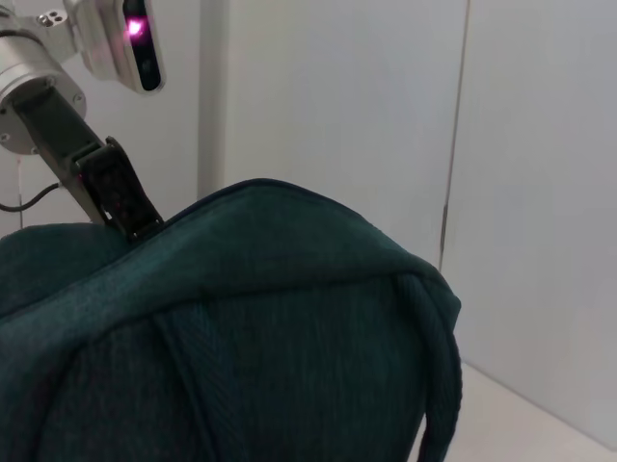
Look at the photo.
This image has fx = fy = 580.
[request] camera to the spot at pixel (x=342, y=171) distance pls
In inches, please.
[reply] About 29.0 inches.
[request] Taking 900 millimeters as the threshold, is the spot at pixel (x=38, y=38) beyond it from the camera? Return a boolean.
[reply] False
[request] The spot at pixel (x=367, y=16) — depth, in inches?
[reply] About 26.5 inches.
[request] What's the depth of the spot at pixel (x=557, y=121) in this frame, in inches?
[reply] About 18.1 inches.
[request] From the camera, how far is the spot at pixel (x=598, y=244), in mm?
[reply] About 441 millimeters.
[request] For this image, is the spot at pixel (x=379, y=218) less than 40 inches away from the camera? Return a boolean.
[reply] True
